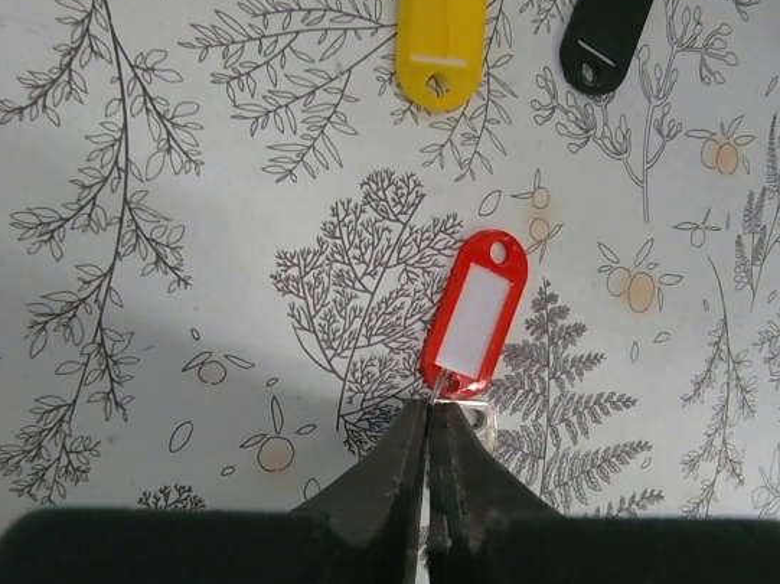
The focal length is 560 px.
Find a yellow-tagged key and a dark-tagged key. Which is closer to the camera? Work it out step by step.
Yellow-tagged key: pixel (440, 41), depth ≈ 14.0 cm
Dark-tagged key: pixel (606, 33), depth ≈ 16.1 cm
Comparison: 14.0 < 16.1
Answer: yellow-tagged key
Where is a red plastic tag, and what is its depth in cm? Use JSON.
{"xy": [470, 315], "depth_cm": 15.6}
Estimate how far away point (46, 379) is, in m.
0.12
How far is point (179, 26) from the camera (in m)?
0.12
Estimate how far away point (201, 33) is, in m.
0.12
